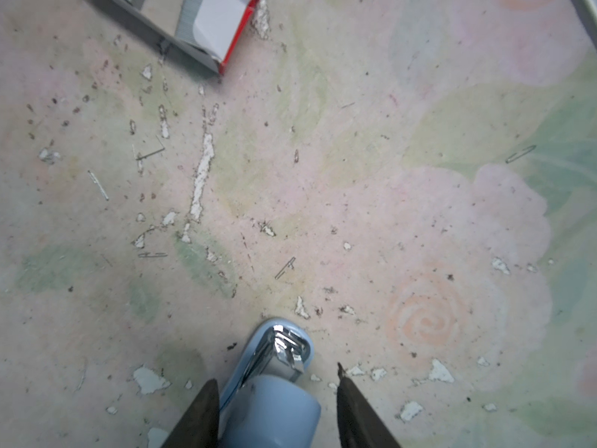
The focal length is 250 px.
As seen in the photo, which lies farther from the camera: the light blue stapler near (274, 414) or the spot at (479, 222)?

spot at (479, 222)

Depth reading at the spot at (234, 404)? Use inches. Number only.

3.0

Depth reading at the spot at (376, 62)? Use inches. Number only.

4.1

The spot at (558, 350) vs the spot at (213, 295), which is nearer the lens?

spot at (213, 295)

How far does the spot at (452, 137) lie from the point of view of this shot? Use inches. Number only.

4.4

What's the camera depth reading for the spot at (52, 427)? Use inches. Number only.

4.3

